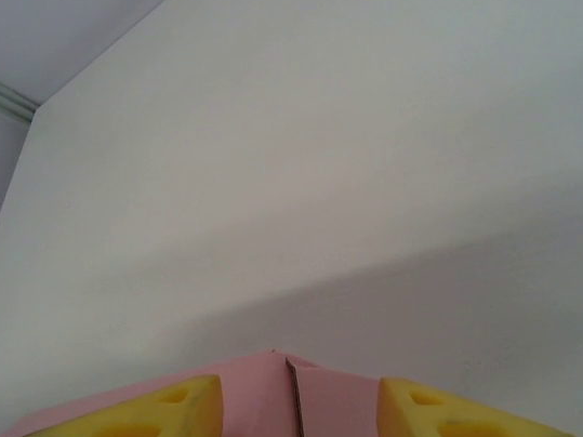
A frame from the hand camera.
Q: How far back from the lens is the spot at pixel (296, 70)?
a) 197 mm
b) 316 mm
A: b
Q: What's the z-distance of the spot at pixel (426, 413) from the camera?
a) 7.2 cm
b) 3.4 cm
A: a
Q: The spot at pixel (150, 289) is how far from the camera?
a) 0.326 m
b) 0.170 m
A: a
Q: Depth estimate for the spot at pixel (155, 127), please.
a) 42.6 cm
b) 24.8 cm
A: a
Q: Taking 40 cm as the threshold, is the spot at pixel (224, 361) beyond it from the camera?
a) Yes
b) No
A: b
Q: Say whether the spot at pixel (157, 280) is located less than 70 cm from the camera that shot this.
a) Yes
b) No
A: a
